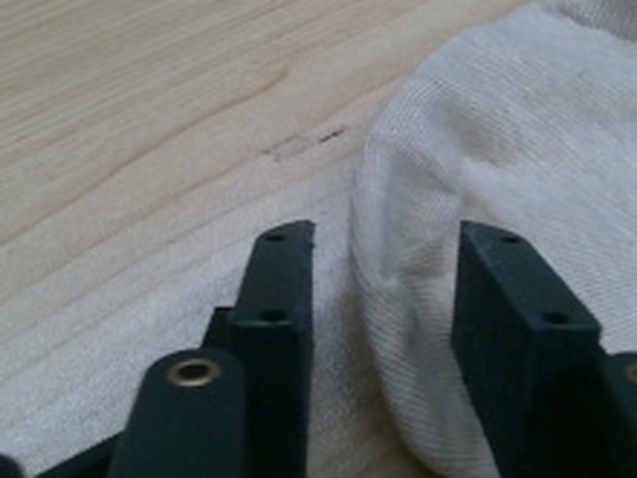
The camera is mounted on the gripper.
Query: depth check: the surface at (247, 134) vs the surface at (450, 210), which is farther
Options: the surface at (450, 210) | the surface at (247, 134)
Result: the surface at (247, 134)
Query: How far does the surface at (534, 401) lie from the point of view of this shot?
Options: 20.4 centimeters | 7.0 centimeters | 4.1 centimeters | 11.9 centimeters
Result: 7.0 centimeters
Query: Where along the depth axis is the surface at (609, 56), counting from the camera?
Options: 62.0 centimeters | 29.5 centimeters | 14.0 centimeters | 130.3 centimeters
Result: 14.0 centimeters
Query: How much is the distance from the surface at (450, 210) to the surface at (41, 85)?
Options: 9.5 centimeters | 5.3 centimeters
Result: 9.5 centimeters
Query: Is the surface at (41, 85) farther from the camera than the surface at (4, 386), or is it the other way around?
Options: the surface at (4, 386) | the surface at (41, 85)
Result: the surface at (41, 85)
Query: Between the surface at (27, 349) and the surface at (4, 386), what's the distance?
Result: 0.7 centimeters
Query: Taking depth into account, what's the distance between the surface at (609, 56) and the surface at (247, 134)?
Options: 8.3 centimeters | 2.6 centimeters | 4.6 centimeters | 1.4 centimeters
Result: 8.3 centimeters
